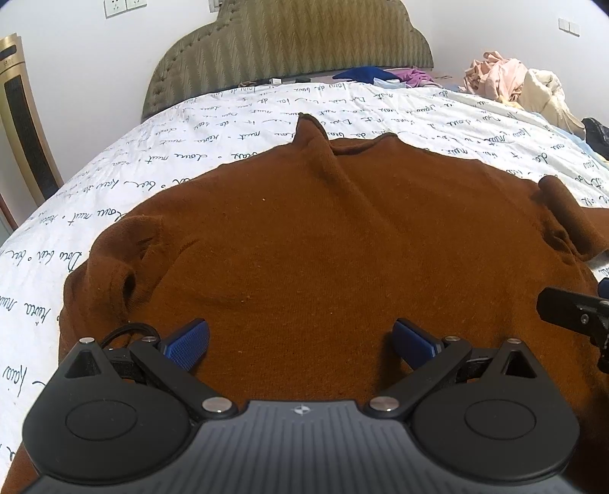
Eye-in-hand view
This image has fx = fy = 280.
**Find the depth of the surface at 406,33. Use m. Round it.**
1.45

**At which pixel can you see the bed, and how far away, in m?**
190,152, 0.36 m

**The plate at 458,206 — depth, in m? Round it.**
not visible

